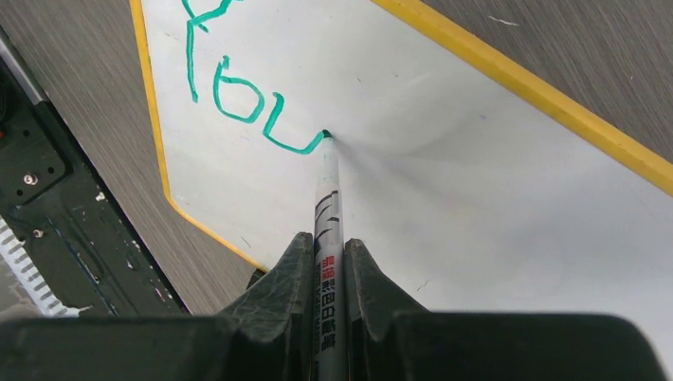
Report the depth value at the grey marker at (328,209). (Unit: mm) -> I'd say 144 mm.
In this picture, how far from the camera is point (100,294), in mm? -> Roughly 395 mm.
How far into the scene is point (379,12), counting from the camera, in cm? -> About 12.6 cm.
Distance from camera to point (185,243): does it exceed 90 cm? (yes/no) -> No
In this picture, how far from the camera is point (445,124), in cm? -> That's 14.5 cm.
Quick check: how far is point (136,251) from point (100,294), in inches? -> 2.3 in
